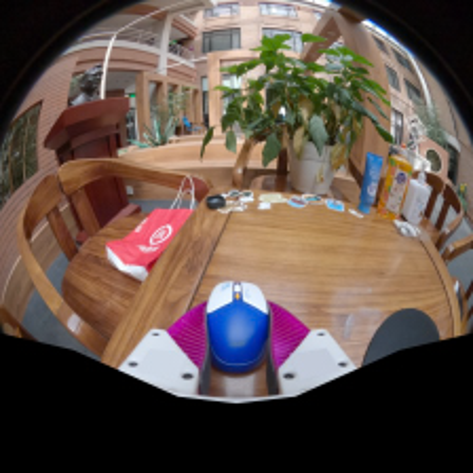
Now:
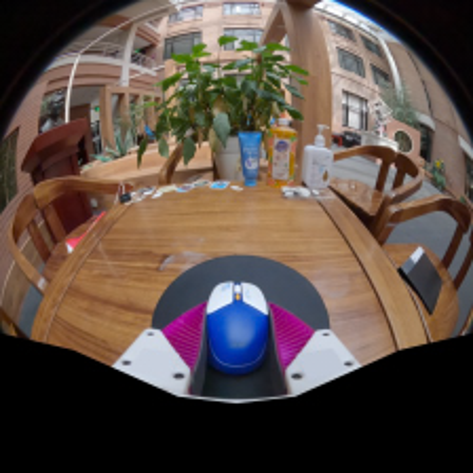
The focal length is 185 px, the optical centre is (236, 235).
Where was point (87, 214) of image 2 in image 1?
[123, 203]
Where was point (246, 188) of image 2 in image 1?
[364, 216]
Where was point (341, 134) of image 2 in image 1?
hidden
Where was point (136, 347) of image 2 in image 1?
on the gripper
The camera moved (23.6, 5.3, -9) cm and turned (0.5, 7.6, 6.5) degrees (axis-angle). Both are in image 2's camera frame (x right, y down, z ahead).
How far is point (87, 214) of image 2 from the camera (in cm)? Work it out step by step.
In image 1: (123, 203)
Lens distortion: too large to triangulate
Depth by eye ≈ 131.8 cm
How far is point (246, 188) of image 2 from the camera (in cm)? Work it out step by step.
In image 1: (364, 216)
Lens distortion: too large to triangulate
Depth by eye ≈ 51.1 cm
